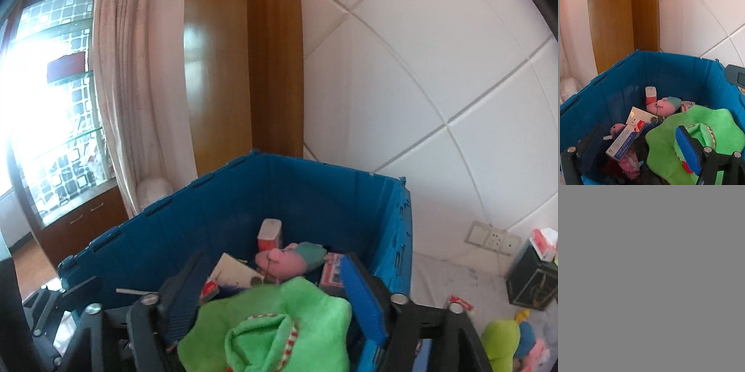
- sensor-to-blue plastic crate at column 620, row 82 distance: 15.1 in
- true distance the small carton at column 650, row 94 to the white box at column 626, row 140: 12.6 in
- the white box at column 626, row 140 depth (from camera): 10.3 in
- the small carton at column 650, row 94 observed depth: 21.9 in
